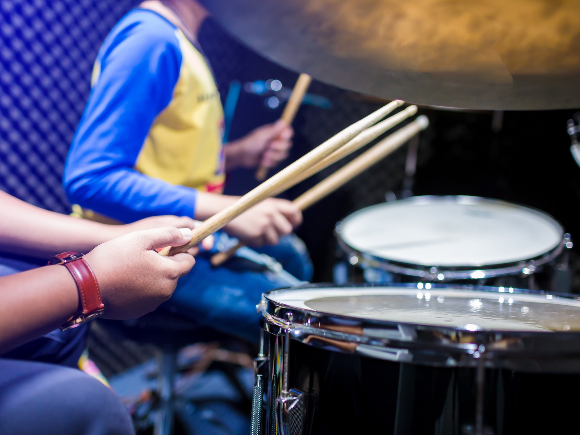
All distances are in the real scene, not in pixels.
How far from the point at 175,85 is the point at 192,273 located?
0.31 meters

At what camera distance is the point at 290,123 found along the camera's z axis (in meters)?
1.06

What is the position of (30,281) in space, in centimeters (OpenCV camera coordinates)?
(-24, 6, 37)

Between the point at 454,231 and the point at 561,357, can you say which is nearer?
the point at 561,357

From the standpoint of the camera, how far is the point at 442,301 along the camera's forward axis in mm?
586

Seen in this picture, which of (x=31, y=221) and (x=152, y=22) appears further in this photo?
(x=152, y=22)

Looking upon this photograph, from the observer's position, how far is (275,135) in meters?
1.02

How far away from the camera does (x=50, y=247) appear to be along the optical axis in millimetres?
468

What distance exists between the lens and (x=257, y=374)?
0.50 metres

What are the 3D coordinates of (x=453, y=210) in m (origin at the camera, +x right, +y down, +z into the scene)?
(0.45, -0.02, 1.13)

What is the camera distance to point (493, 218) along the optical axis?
108 centimetres

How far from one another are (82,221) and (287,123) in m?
0.63

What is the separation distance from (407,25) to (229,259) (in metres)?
0.47

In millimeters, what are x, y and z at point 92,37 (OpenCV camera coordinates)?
(-400, -364, 808)

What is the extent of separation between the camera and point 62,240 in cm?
47

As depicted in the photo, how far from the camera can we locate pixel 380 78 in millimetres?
611

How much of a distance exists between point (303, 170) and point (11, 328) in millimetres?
345

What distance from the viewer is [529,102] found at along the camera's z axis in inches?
24.6

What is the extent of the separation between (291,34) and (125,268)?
0.41 metres

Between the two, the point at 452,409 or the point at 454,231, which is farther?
the point at 454,231

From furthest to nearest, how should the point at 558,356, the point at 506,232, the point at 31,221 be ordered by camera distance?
the point at 506,232
the point at 31,221
the point at 558,356

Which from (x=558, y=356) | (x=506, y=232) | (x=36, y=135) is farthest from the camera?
(x=506, y=232)

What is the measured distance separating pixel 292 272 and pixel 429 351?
2.14 ft
